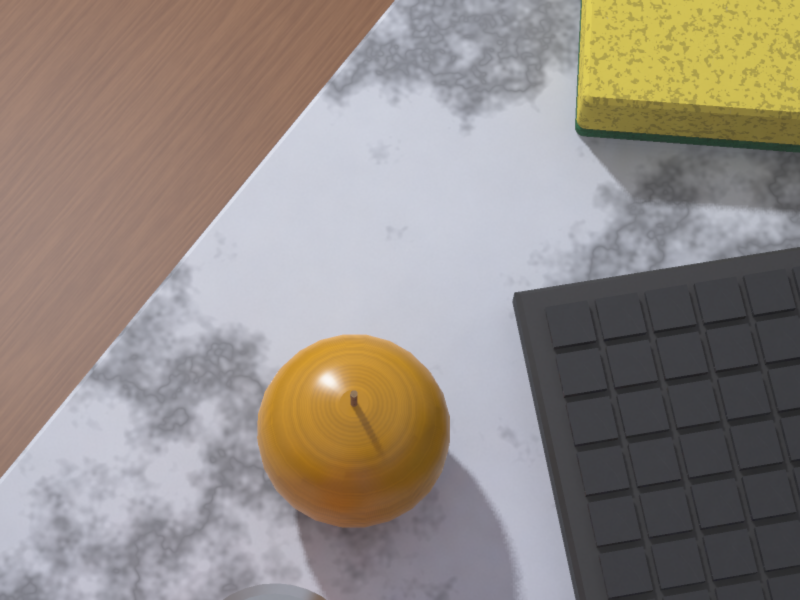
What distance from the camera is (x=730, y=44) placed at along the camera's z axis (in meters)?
0.776

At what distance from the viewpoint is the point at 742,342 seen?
74.8cm

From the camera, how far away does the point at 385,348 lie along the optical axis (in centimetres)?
70.5

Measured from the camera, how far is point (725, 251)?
2.557 feet

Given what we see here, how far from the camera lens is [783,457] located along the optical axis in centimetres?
73.6

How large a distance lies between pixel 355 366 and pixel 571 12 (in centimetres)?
20.2

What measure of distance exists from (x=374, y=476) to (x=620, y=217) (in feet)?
0.534

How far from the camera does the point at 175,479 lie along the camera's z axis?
2.434 feet

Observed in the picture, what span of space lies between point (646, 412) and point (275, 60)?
0.965m

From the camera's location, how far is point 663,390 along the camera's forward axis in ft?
2.440

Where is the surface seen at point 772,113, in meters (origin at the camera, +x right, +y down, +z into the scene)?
(0.141, -0.071, 0.767)

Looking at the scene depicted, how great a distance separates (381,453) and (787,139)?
21.7 centimetres

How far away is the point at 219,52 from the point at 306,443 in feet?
3.300

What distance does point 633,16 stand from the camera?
779mm

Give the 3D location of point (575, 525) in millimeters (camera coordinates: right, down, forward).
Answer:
(63, 81, 725)

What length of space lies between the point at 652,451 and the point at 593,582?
0.053 m

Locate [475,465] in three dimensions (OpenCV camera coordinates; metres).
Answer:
(0.028, 0.061, 0.746)

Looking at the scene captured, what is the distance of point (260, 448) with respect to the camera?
2.325 ft
